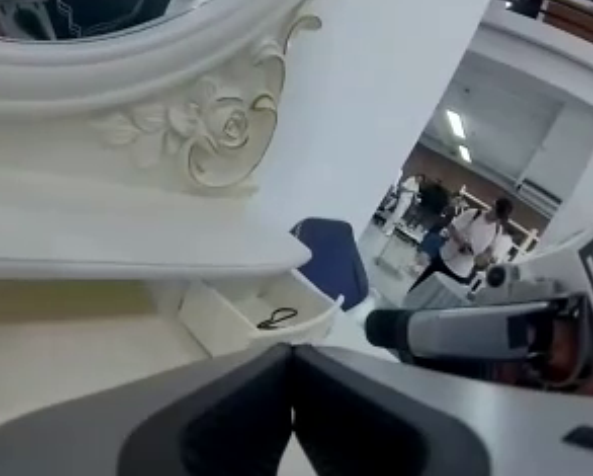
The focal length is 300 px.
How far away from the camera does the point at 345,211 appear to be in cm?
84.2

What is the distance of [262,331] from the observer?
246 mm

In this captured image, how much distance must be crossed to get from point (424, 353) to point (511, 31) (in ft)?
10.879

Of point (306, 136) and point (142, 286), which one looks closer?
point (142, 286)

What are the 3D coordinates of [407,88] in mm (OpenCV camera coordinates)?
(283, -368, 686)

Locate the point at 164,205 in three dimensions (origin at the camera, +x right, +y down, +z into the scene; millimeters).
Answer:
(-138, -32, 302)

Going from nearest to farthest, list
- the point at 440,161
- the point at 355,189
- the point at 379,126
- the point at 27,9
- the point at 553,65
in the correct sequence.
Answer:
the point at 27,9 → the point at 379,126 → the point at 355,189 → the point at 553,65 → the point at 440,161

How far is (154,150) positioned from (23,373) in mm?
229

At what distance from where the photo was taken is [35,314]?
0.208 m

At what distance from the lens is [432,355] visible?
5.92 inches

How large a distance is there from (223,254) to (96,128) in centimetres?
16.4

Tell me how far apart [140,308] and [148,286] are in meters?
0.026

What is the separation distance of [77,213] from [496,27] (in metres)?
3.425

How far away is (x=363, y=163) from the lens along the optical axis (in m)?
0.744

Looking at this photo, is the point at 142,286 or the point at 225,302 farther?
the point at 142,286

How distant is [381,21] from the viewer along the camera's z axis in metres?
0.457

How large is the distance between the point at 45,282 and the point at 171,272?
13.8 cm

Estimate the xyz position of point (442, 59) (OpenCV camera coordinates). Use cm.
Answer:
(42.5, -49.7, 74.0)

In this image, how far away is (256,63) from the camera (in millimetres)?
294

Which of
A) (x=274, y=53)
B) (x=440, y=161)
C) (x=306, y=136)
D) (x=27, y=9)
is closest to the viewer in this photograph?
(x=27, y=9)

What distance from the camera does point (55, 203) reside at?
0.203 meters

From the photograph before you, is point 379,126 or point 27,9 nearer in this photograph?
point 27,9

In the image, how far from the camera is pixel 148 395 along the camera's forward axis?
0.070m
